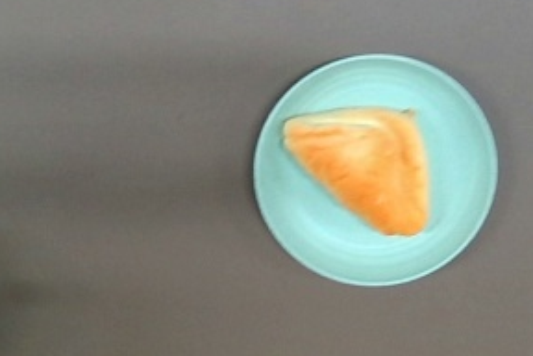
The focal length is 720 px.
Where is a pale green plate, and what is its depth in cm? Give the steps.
Position in the image: (309, 223)
Endpoints: (254, 170), (496, 170)
Size in the image = 496 - 254 = 242 px
Real size: about 20.2 cm
Distance from the camera = focal length * real size / size in the image = 720 * 20.2 / 242 = 60.1 cm
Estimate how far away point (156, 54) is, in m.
0.59
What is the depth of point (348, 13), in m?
0.58
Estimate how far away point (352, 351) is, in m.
0.65
